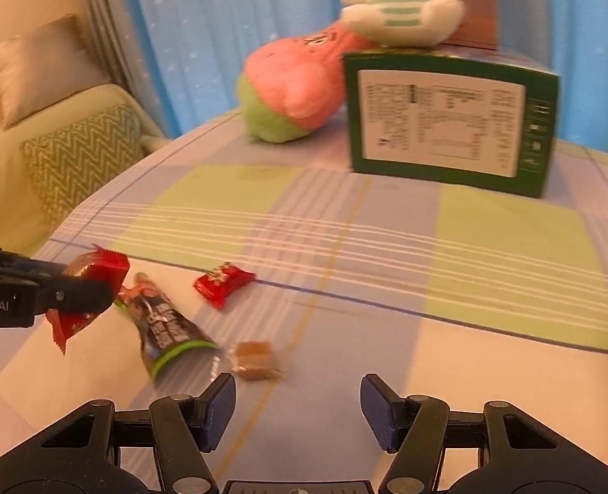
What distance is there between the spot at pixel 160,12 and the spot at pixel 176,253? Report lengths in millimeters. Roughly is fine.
1089 millimetres
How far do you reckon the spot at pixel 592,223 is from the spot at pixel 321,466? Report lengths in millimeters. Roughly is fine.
325 millimetres
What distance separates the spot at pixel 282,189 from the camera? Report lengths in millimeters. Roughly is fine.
368 millimetres
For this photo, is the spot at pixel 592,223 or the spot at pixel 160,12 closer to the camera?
The spot at pixel 592,223
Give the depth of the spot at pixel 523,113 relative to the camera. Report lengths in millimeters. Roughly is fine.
273 millimetres
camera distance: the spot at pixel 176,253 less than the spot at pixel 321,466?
No
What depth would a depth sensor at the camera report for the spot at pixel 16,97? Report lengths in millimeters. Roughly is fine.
901 millimetres
